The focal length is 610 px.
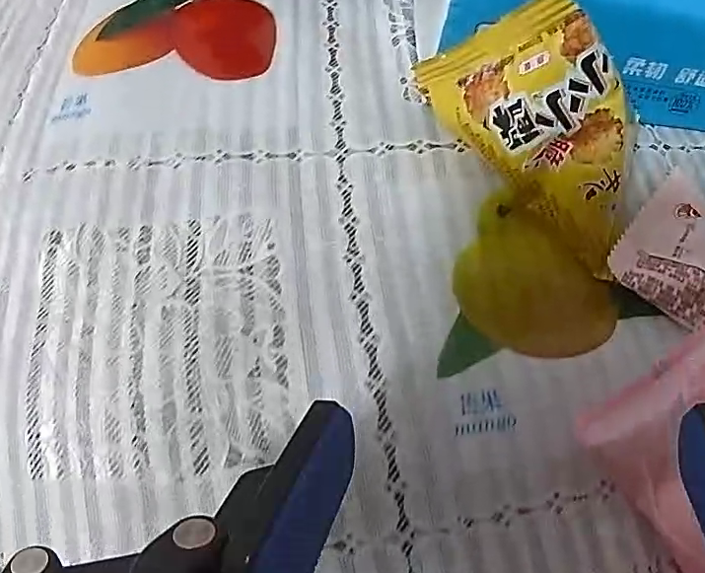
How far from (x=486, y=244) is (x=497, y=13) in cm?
7.3

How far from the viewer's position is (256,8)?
0.749ft

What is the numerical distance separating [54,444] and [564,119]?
16.5cm

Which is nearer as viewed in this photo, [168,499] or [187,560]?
[187,560]

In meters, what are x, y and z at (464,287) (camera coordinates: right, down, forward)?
(0.032, 0.000, 0.174)

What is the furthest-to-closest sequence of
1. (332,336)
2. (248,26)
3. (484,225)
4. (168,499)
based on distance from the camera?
(248,26) > (484,225) > (332,336) > (168,499)

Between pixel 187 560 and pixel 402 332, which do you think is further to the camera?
pixel 402 332

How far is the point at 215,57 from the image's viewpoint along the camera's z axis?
21.2 centimetres

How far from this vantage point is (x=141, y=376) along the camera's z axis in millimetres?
155

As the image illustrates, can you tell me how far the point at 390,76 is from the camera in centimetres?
21.4

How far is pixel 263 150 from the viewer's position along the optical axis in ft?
0.637

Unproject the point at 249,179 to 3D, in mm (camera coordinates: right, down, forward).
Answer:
(-33, -33, 188)

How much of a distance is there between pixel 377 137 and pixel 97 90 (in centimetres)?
10.7

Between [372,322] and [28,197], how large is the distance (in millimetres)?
122

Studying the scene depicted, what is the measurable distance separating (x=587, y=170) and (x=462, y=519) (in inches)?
4.07

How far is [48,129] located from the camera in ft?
0.634

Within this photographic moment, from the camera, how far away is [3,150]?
18.9cm

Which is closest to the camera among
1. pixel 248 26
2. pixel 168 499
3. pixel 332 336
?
pixel 168 499

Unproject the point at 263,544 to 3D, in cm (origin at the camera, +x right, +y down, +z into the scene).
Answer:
(-1.4, 3.6, 8.0)

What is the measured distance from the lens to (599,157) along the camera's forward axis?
0.160 metres

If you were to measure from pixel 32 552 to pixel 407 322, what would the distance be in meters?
0.115

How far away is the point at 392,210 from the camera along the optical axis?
7.32 inches

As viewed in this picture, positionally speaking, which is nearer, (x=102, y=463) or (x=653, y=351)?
(x=102, y=463)
